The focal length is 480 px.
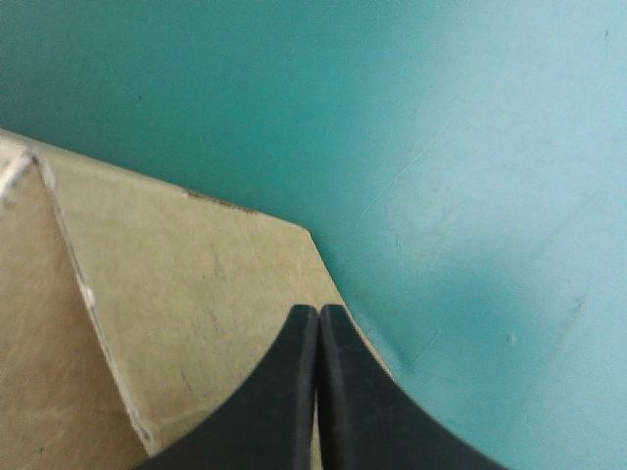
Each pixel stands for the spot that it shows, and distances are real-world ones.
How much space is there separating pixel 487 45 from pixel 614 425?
0.206m

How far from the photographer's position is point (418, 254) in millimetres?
274

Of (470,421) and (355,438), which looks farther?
(470,421)

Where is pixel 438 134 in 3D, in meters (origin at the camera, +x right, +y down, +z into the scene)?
(0.072, -0.045, 0.277)

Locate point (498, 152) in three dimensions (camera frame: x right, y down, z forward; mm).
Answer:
(101, -33, 265)

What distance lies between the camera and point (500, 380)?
0.253 meters

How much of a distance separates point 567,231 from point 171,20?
0.291 m

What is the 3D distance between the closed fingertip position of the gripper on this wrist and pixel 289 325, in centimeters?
2.0

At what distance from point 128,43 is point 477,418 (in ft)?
1.104

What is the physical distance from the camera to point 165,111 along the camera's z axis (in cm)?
34.2

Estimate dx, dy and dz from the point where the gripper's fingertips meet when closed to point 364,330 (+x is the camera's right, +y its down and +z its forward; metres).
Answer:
(0.029, 0.036, 0.157)

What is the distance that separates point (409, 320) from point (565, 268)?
85 millimetres

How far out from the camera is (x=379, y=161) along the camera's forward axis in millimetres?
287

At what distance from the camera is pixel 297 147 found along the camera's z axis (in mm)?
306

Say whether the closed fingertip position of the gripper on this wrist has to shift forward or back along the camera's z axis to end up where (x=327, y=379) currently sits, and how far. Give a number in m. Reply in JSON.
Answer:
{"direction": "back", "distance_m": 0.032}

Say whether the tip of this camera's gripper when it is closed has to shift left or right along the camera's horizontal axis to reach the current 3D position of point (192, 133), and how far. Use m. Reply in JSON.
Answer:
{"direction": "left", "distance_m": 0.083}

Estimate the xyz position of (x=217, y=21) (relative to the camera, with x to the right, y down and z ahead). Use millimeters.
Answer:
(-65, -132, 335)

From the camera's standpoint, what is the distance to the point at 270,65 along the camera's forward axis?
319 mm

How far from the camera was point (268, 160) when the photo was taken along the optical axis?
0.311 metres

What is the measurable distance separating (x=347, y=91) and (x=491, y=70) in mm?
83

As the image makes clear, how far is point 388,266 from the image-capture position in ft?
0.914

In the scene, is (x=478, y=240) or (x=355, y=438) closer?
(x=355, y=438)

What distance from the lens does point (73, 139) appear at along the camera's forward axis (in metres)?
0.364
